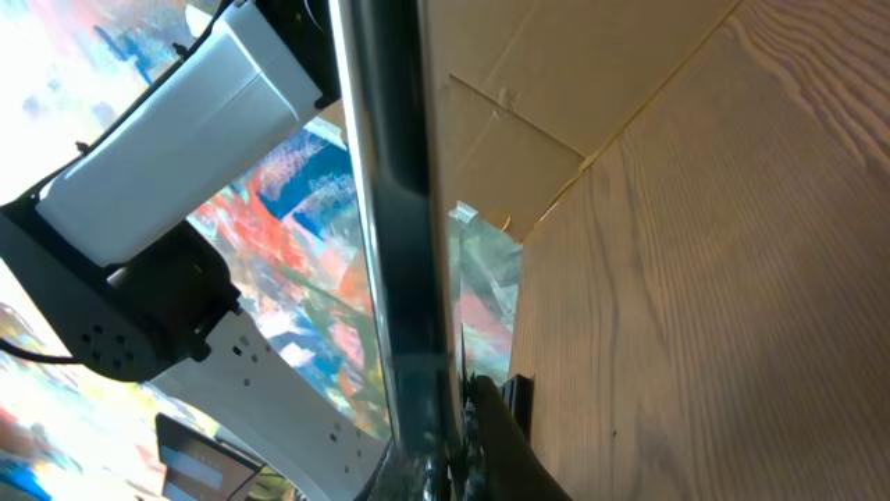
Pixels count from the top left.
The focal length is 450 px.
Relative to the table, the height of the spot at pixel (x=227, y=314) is 12.9 in.
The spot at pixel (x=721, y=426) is 0.0 in above the table.
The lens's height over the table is 10.5 in.
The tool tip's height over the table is 9.3 in.
